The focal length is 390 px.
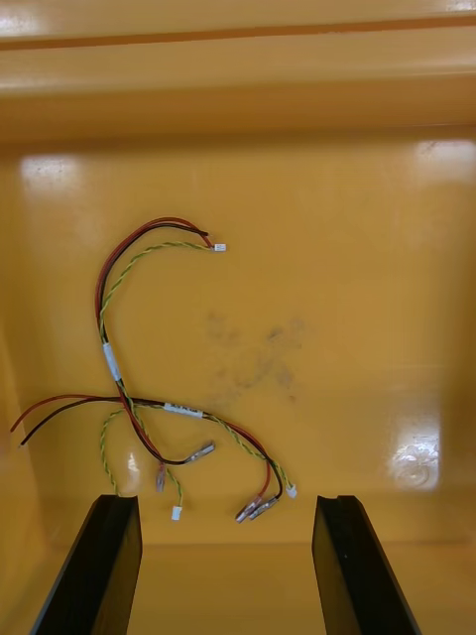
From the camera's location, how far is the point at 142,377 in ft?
0.774

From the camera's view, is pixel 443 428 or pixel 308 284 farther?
pixel 443 428

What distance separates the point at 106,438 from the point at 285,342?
5.05 inches

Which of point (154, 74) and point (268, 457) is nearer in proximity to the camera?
point (154, 74)

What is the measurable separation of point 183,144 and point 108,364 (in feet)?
0.422

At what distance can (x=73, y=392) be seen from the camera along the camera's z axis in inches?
9.44

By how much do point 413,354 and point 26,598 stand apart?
0.277 meters

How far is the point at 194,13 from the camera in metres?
0.130

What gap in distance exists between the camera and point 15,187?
0.208 metres

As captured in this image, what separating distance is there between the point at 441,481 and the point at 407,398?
0.068m

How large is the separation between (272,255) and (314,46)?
0.334ft

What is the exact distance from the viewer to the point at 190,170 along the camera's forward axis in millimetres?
204

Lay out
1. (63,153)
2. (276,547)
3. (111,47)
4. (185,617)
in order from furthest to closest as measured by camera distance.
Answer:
(276,547) > (185,617) > (63,153) > (111,47)

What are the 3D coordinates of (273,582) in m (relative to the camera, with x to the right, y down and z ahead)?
(0.028, 0.169, 0.247)

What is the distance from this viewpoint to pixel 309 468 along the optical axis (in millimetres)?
252

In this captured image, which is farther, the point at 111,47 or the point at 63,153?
the point at 63,153

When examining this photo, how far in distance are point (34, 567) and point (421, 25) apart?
1.145ft

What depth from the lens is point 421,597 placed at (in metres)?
0.238

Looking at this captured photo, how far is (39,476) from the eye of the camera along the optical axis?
25.8cm

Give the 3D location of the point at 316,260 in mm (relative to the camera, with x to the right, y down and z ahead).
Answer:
(48, -31, 215)

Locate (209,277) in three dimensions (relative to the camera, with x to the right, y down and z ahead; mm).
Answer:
(-11, -22, 219)

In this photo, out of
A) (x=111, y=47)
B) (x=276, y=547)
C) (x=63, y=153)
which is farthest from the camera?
(x=276, y=547)

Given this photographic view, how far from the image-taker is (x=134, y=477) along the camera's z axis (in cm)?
25.6
